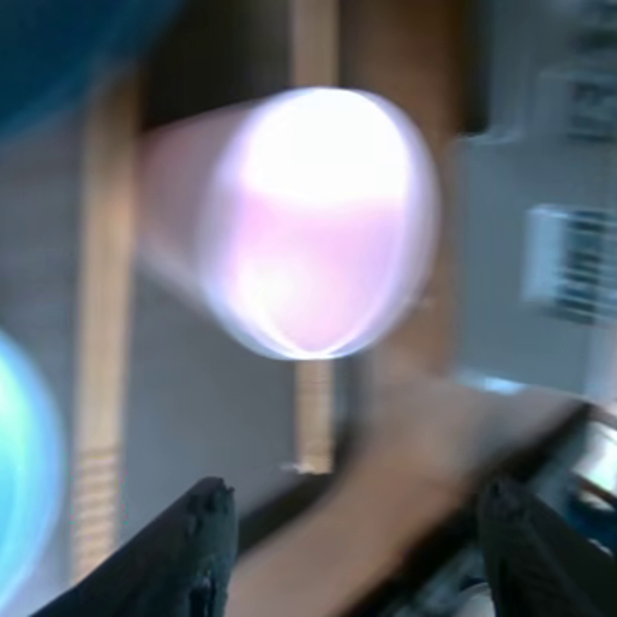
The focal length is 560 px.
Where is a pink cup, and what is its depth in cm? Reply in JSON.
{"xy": [331, 180], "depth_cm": 16.5}
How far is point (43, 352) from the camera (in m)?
0.190
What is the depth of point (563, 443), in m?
0.534
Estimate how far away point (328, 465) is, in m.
0.305
